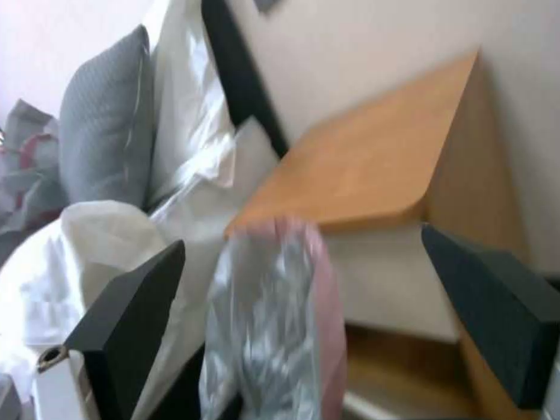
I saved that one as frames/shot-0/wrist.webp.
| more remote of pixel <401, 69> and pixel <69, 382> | Pixel <401, 69> |
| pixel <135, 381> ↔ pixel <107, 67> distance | 70.3 centimeters |
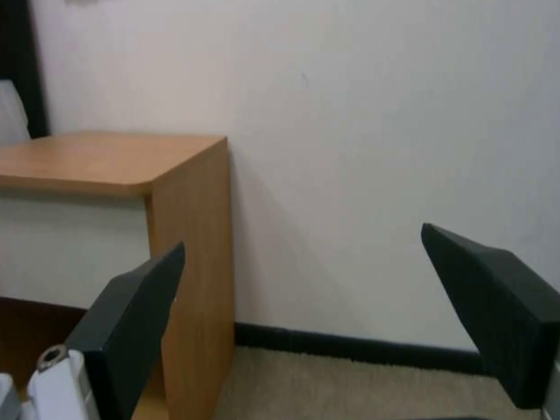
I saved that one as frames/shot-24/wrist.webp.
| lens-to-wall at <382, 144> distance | 65.6 centimeters |
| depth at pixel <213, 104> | 69.2 centimeters |
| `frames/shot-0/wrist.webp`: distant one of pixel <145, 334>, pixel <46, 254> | Pixel <46, 254> |
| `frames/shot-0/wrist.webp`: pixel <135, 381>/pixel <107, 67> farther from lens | Pixel <107, 67> |
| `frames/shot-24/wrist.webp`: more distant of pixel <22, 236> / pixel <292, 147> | Pixel <292, 147> |
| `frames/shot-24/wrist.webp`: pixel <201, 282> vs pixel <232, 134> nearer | Pixel <201, 282> |
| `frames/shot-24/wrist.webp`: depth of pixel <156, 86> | 70.2 centimeters |
